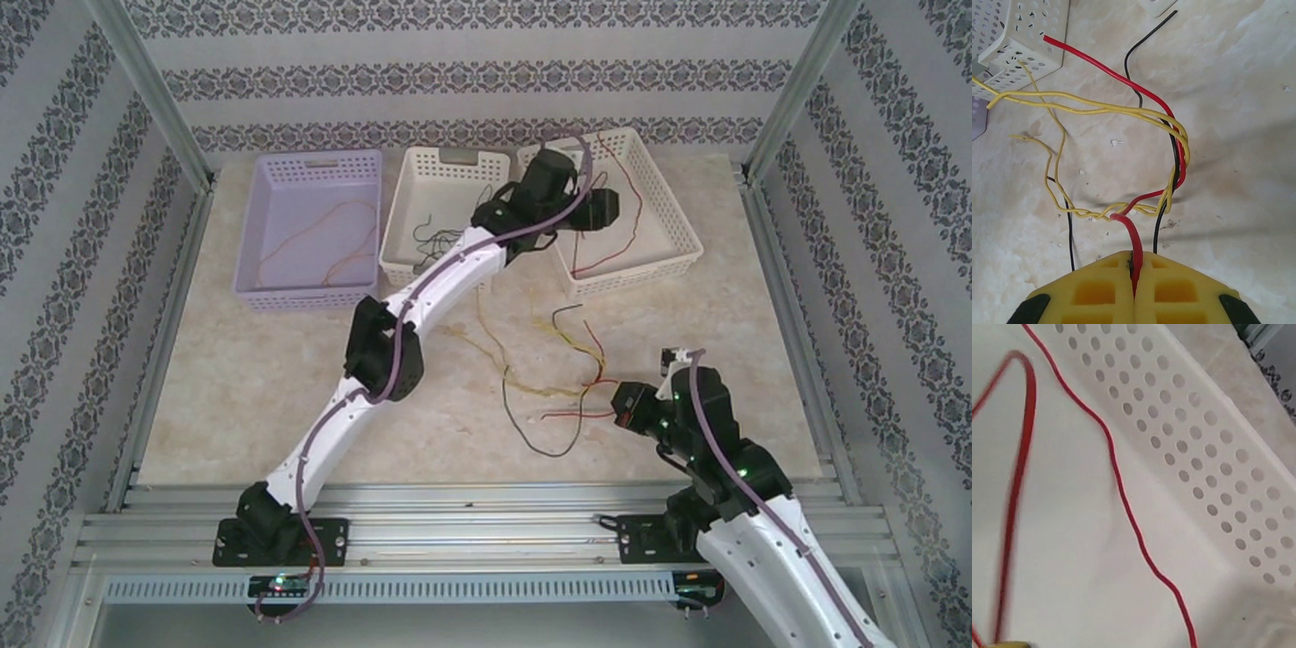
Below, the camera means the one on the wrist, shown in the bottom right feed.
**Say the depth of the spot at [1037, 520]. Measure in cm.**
Roughly 26.7 centimeters.

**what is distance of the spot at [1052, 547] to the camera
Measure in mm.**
Around 264 millimeters.

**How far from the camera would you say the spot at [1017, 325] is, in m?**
Roughly 0.325 meters.

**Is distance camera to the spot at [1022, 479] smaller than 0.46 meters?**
Yep.

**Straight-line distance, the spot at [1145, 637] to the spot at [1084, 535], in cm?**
Roughly 6.8 centimeters.

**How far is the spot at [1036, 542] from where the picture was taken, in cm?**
Maybe 26.1 centimeters.

